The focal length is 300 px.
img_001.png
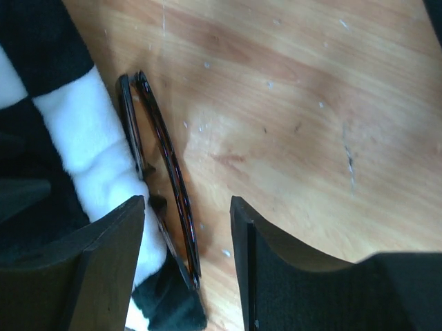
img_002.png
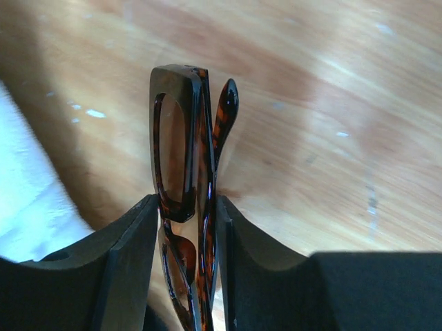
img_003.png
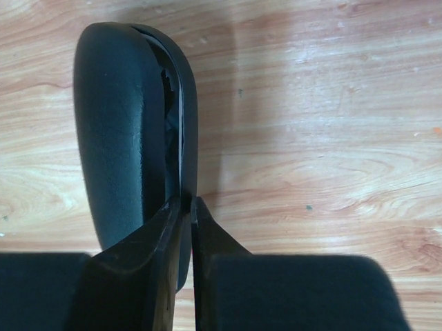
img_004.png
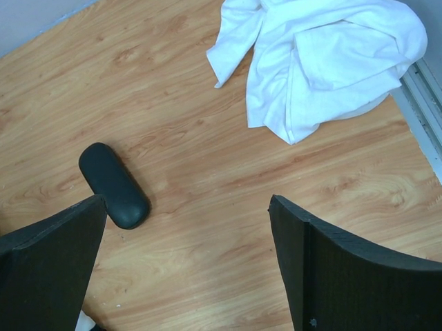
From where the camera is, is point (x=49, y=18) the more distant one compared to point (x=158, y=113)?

Yes

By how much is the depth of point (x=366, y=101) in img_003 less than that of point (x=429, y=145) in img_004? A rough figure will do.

0.26 meters

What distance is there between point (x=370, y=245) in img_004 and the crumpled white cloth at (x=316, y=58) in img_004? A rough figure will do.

0.35 meters

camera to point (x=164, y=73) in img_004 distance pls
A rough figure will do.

0.51 meters

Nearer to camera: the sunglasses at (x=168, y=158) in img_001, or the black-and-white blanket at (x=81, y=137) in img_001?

The black-and-white blanket

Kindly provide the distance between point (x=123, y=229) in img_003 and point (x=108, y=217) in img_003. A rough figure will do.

0.01 meters

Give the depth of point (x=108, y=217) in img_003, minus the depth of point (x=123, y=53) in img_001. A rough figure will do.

-0.05 meters

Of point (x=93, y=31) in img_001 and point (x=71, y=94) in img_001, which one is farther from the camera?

Point (x=93, y=31) in img_001

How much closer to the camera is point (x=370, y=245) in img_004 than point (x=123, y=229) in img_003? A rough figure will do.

0.06 meters

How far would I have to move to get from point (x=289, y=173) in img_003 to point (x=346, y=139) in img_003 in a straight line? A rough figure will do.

0.03 meters

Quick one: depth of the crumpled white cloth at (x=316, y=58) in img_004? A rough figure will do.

0.39 meters

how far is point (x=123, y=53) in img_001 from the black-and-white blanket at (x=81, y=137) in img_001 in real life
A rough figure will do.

0.06 meters

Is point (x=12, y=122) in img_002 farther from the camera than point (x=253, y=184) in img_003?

No

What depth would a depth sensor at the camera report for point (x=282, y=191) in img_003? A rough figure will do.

0.18 meters

